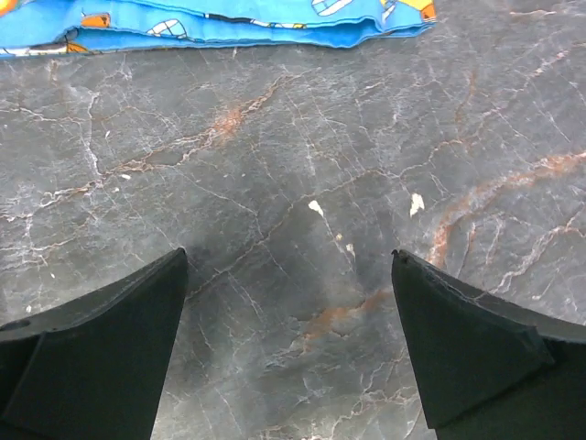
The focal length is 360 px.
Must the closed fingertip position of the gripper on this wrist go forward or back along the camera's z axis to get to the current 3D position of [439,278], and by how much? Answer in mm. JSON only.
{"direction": "back", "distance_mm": 41}

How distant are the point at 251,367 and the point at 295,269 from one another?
4.5cm

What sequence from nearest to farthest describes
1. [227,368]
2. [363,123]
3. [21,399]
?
[21,399] → [227,368] → [363,123]

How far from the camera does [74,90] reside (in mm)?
164

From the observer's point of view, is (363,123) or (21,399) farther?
(363,123)

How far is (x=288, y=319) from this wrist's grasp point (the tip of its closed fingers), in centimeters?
2.6

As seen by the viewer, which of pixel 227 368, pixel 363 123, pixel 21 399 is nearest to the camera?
pixel 21 399

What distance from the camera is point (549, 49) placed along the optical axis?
190 mm

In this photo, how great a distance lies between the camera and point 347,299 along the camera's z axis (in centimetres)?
15.8

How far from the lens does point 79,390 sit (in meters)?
0.073

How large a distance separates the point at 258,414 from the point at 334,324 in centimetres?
4.8

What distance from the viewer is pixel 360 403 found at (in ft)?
0.497

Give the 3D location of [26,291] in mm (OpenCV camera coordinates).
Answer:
(-111, 29, 148)

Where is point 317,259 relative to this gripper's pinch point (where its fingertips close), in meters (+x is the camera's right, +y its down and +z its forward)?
(0.013, 0.000, 0.011)

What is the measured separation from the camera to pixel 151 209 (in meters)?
0.158

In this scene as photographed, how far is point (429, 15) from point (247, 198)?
0.127 metres

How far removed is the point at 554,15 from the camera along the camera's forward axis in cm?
19.3

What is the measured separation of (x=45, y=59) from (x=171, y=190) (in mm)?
87

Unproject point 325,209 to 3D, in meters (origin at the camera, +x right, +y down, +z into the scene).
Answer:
(0.015, -0.005, 0.164)

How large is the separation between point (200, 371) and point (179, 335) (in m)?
0.017

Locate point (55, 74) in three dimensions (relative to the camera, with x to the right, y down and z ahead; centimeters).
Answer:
(-11.0, -6.8, 16.4)

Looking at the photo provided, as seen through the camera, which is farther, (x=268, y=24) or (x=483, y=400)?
(x=268, y=24)

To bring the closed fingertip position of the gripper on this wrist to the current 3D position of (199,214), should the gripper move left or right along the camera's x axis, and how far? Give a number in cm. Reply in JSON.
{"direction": "left", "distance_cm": 4.0}

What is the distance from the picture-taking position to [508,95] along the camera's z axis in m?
0.183

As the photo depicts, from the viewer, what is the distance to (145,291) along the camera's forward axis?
0.105 meters

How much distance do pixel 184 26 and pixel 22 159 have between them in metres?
0.094

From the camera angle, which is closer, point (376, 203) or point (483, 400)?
point (483, 400)
